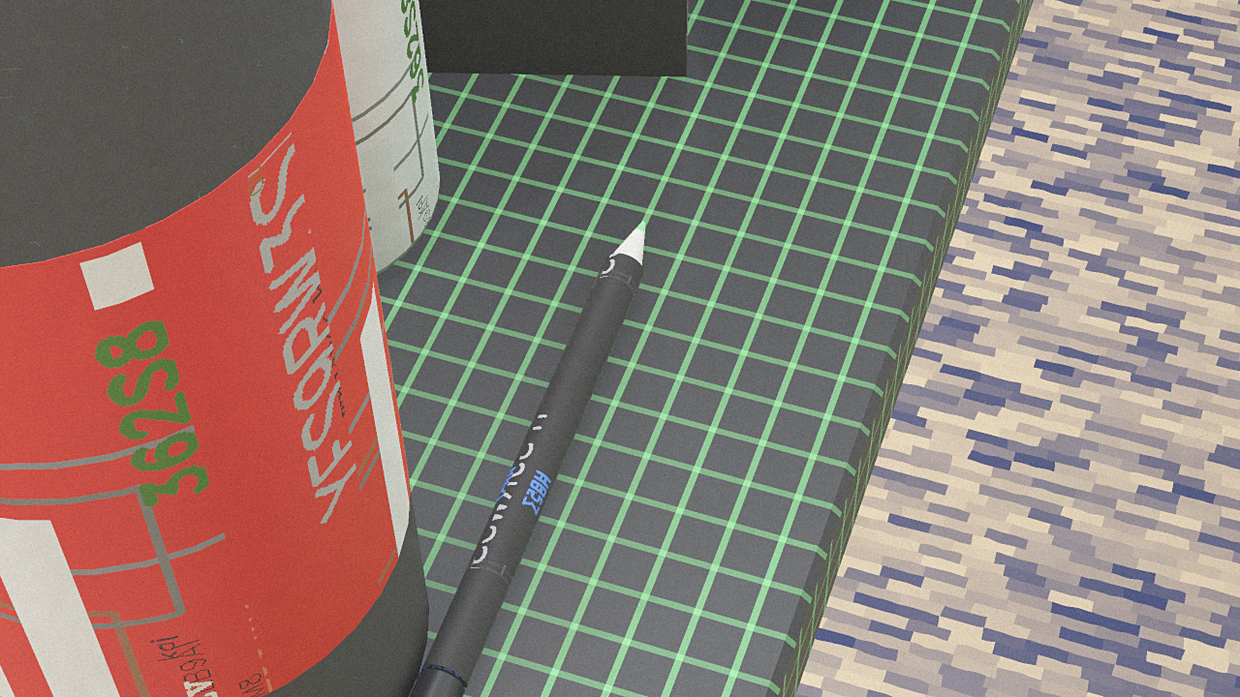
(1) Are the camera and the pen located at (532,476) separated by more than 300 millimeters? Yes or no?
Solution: yes
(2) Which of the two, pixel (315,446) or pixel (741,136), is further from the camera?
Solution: pixel (741,136)
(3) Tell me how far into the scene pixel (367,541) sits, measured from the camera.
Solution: 357 millimeters
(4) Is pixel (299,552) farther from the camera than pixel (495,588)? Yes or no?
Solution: no
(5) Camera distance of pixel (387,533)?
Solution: 366 millimeters
